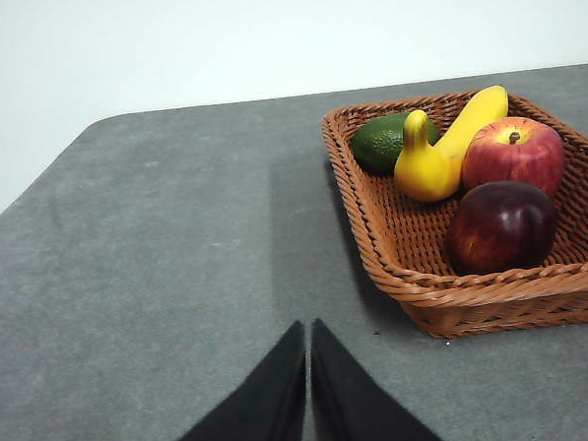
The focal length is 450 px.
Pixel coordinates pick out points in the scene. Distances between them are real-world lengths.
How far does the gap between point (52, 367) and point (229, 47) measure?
51.6cm

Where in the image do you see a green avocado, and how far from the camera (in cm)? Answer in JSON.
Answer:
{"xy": [385, 140], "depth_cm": 40.2}

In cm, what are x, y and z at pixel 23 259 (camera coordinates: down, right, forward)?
(3.3, -22.8, 38.6)

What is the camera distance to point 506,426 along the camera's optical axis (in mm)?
215

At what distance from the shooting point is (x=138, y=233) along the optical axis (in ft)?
1.32

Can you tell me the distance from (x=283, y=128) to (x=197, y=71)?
0.603ft

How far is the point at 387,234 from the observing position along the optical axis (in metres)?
0.34

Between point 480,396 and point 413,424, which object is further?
point 480,396

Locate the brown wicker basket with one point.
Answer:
(400,253)

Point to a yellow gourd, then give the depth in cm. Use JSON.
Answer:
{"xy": [425, 165], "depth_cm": 32.1}

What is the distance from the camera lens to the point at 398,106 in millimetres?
444

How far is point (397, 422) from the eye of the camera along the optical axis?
73 mm

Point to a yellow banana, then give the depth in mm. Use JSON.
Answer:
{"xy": [475, 116], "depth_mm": 390}

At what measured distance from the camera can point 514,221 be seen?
0.25 m

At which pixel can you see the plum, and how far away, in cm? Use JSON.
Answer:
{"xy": [500, 227], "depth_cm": 25.6}

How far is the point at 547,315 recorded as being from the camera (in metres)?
0.25

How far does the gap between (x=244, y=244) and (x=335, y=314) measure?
113 millimetres

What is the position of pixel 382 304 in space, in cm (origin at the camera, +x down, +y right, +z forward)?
(5.6, 5.9, 29.5)

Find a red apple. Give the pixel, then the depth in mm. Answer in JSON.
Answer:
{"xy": [512, 154], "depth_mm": 307}

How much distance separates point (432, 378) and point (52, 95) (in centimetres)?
67.5

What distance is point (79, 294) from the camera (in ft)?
1.11

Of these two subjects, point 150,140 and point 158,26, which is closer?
point 150,140

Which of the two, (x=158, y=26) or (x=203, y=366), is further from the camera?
(x=158, y=26)
